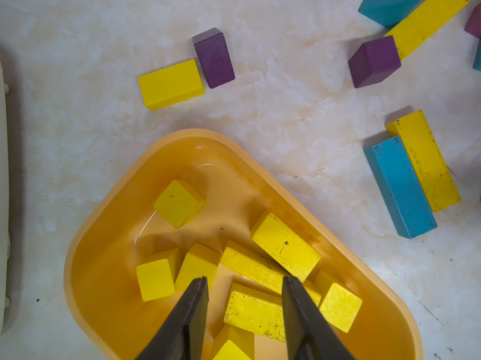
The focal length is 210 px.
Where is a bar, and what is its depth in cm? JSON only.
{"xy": [424, 159], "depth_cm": 19.7}
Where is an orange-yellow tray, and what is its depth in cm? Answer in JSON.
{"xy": [96, 246], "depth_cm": 16.3}
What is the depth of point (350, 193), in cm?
21.1
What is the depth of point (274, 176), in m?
0.21
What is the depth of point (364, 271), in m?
0.14
